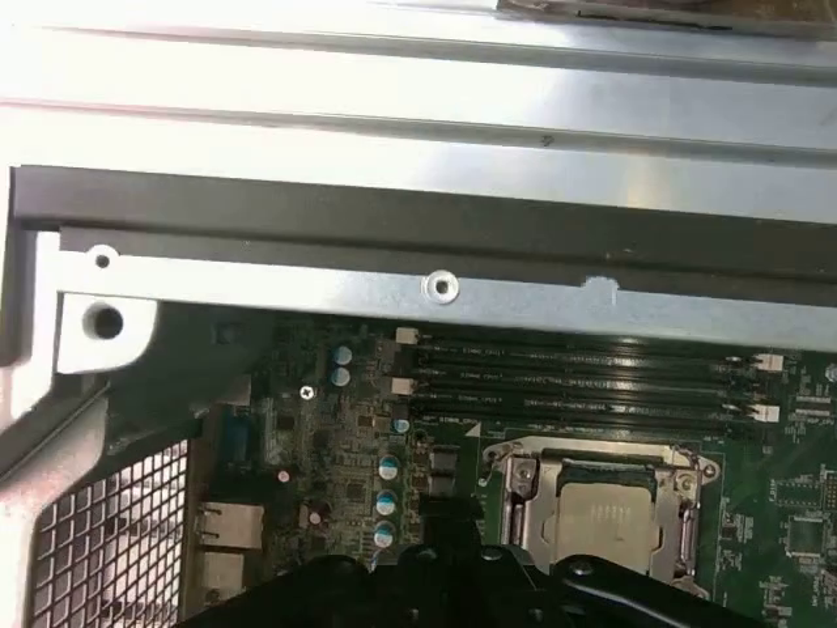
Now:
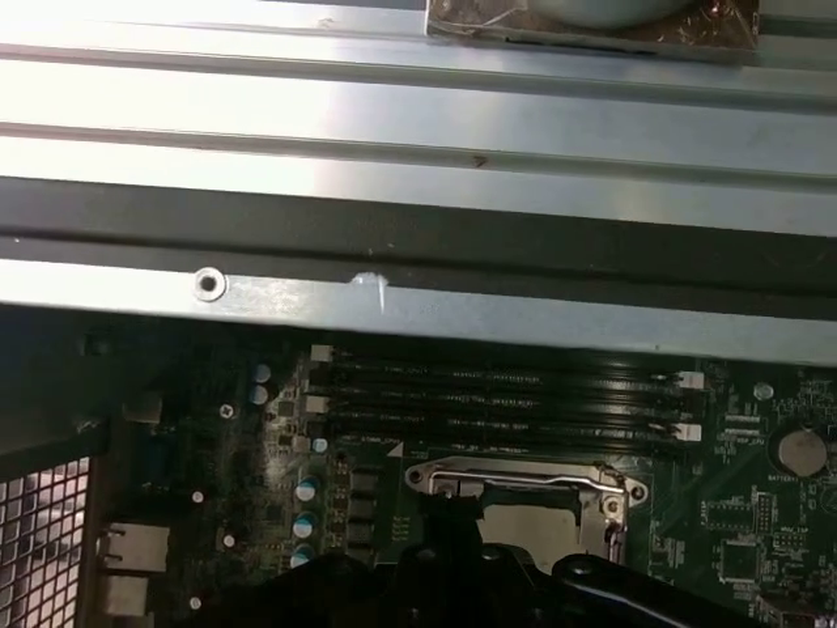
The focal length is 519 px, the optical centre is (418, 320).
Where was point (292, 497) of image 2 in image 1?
[372, 476]
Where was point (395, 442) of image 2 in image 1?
[473, 423]
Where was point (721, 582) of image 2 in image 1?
[787, 556]
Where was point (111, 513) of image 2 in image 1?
[205, 493]
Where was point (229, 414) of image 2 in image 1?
[309, 395]
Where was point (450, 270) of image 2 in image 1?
[678, 274]
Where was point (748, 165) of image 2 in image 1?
[822, 145]
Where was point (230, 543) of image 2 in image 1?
[316, 520]
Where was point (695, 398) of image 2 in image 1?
[769, 379]
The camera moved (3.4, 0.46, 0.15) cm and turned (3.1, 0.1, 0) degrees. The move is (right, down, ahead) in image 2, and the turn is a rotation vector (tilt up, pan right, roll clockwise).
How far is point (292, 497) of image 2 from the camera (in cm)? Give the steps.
Same point in image 1: (372, 476)
Lens distortion: small
With the camera's turn undone = (372, 476) rotated by (-3.1, -0.1, 0) degrees = (370, 507)
Shift in x = 370 - 292 = 78 px
Pixels from centre = 370 - 418 = -48 px
Depth = (focal length * move right - pixels from centre * move ahead) / shift = (519 * 3.4 - (-48) * 0.15) / 78 = (1764.6 - (-7.2)) / 78 = 1771.8 / 78 = 22.7 cm
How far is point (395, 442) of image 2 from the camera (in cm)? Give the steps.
Same point in image 1: (473, 423)
Lens distortion: small
With the camera's turn undone = (473, 423) rotated by (-3.1, -0.1, 0) degrees = (473, 453)
Shift in x = 473 - 395 = 78 px
Pixels from centre = 473 - 418 = 55 px
Depth = (focal length * move right - pixels from centre * move ahead) / shift = (519 * 3.4 - 55 * 0.15) / 78 = (1764.6 - 8.25) / 78 = 1756.35 / 78 = 22.5 cm
